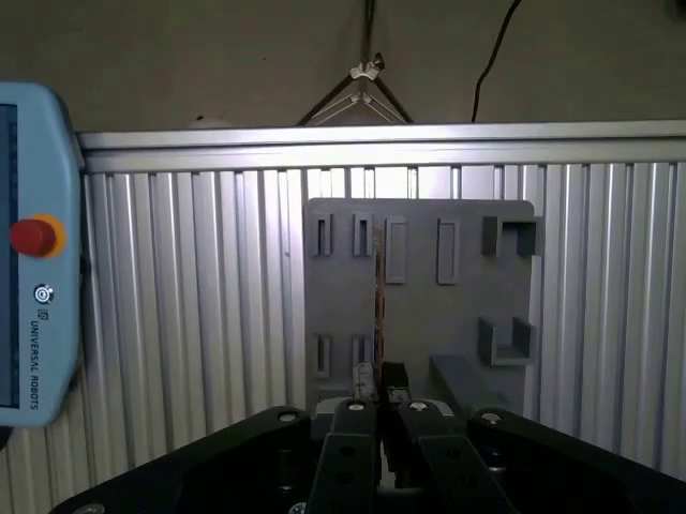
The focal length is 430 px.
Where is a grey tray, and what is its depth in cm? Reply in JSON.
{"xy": [450, 320], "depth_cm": 39.0}
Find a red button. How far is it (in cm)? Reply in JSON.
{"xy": [32, 237], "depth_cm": 32.9}
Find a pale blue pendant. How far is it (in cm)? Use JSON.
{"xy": [32, 320], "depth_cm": 35.7}
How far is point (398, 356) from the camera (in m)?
0.39
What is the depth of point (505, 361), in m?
0.36
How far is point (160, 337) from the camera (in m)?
0.40
